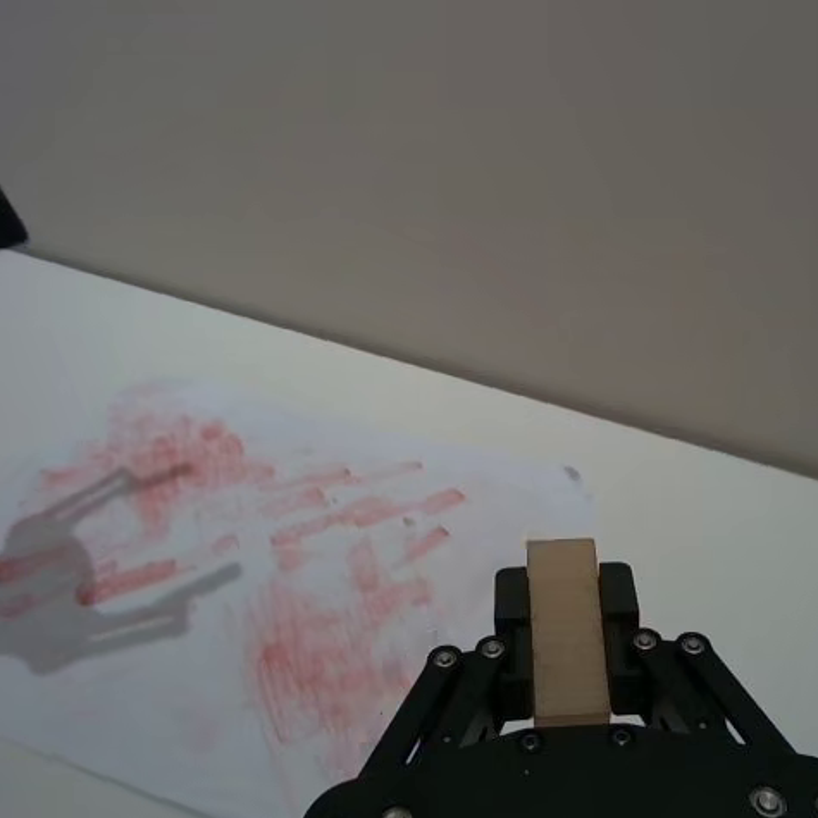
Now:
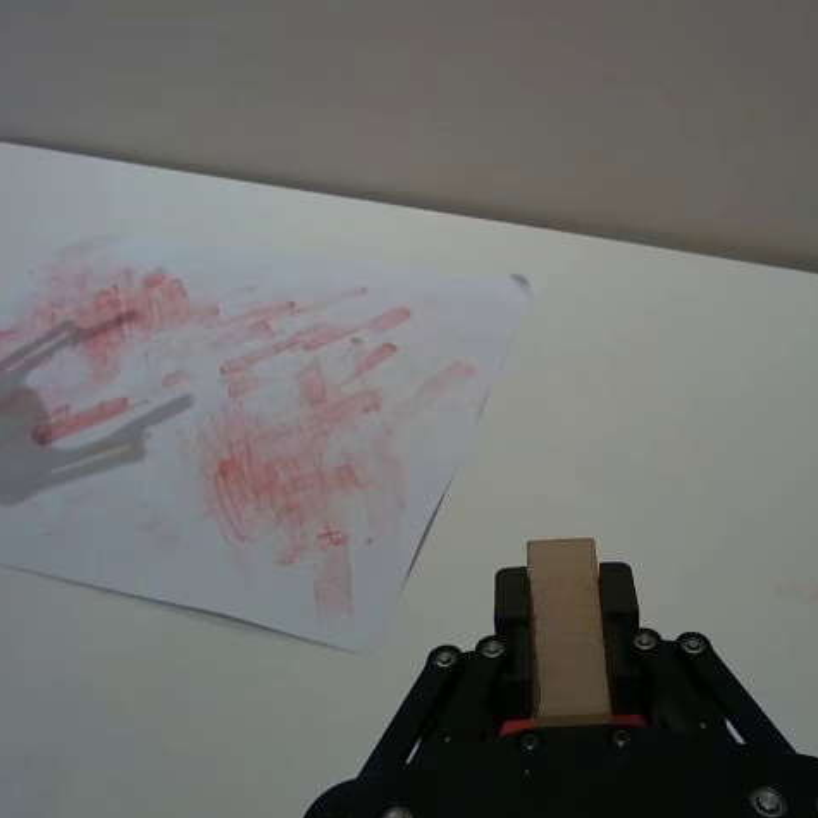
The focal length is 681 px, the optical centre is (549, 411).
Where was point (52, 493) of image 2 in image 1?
[90, 664]
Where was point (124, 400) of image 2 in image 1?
[172, 563]
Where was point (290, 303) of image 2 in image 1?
[344, 472]
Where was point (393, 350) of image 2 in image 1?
[445, 536]
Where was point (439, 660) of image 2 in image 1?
on the gripper
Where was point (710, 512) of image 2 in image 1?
hidden
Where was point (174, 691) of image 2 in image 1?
out of view
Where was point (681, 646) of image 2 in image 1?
on the gripper
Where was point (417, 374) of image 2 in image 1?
[468, 566]
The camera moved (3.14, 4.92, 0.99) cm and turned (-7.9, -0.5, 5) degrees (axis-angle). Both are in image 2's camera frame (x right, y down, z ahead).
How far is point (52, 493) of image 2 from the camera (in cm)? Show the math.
Match in image 1: (90, 664)
Lens distortion: small
Without the rotation = (90, 664) rotated by (7.9, 0.5, -5) degrees = (137, 597)
Disparity in y = 597 - 493 = 104 px
Pixels from centre = 597 - 411 = 186 px
Depth = (focal length × move down - pixels from centre × move ahead) / disparity = (681 × 4.92 - 186 × 0.99) / 104 = (3350.52 - 184.14) / 104 = 3166.38 / 104 = 30.4 cm
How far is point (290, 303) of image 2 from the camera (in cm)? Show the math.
Match in image 1: (344, 472)
Lens distortion: small
Without the rotation = (344, 472) rotated by (7.9, 0.5, -5) degrees = (353, 395)
Disparity in y = 395 - 303 = 92 px
Pixels from centre = 395 - 411 = -16 px
Depth = (focal length × move down - pixels from centre × move ahead) / disparity = (681 × 4.92 - (-16) × 0.99) / 92 = (3350.52 - (-15.84)) / 92 = 3366.36 / 92 = 36.6 cm
